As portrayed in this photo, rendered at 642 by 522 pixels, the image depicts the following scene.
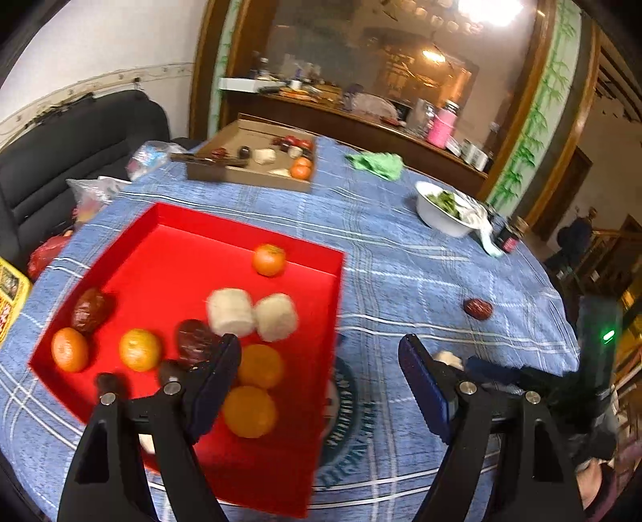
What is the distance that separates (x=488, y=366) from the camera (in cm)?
18.7

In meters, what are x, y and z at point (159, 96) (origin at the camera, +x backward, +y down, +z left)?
(-0.904, -0.977, 0.905)

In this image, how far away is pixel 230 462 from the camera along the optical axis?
0.12 meters

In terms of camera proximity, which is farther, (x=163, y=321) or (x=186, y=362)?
(x=163, y=321)

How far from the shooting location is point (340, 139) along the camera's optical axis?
2.686ft

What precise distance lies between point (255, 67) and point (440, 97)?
893mm

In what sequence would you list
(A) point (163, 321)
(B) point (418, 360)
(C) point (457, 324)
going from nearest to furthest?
1. (B) point (418, 360)
2. (A) point (163, 321)
3. (C) point (457, 324)

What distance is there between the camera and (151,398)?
0.06 m

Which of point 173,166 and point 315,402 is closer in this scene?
point 315,402

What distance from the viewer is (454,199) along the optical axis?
425mm

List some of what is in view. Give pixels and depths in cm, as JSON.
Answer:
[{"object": "blue plaid cloth", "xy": [401, 261], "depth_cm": 31.3}, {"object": "green rag", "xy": [377, 165], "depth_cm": 54.6}, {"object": "cardboard box", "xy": [249, 177], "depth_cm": 33.4}, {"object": "red tray", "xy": [169, 225], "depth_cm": 25.7}]

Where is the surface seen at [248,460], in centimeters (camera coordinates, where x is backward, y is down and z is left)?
(-12.5, 12.8, 4.9)

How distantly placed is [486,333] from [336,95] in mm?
1026

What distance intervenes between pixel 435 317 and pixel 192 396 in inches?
10.54

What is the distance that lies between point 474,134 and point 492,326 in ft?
3.04

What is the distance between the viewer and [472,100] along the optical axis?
701mm

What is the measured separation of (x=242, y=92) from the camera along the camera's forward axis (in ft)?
2.76

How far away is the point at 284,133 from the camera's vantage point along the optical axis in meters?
0.54
